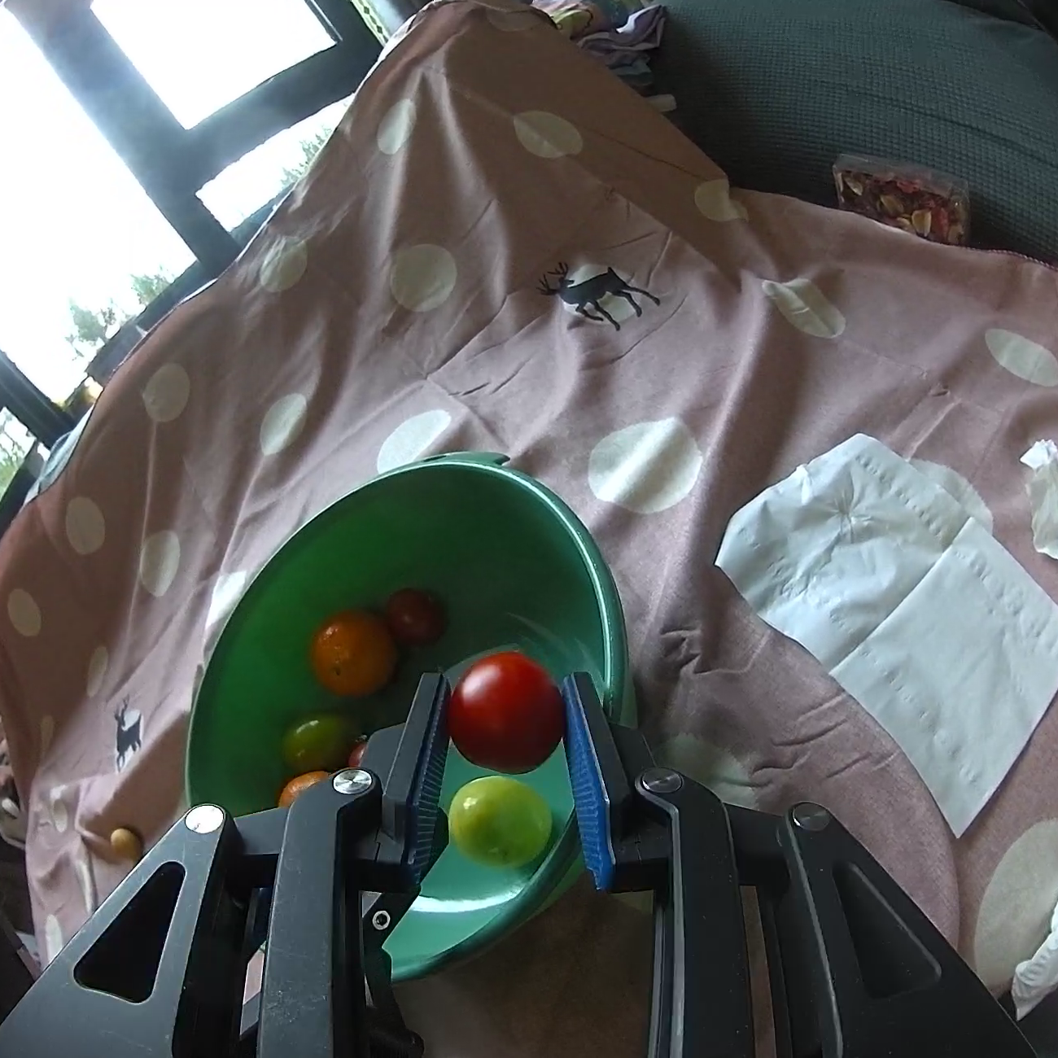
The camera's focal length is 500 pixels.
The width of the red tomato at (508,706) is 3 centimetres.
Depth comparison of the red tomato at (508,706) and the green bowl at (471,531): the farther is the green bowl.
